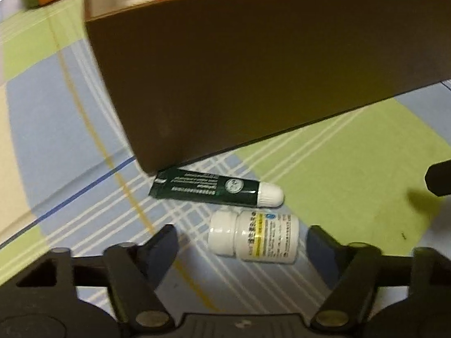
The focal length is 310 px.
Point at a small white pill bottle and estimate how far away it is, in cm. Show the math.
Location: (252, 235)
Endpoints: (208, 232), (298, 239)
Apparent size = √((298 − 208)² + (239 − 232)²) = 90 px
Actual size ≈ 4.6 cm
Depth = focal length × actual size / apparent size = 310 × 4.6 / 90 = 15.8 cm
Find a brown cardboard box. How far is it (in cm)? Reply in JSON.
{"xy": [203, 73], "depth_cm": 14.3}
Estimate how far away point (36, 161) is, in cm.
19.8
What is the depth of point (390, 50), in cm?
18.5
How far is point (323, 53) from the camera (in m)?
0.16
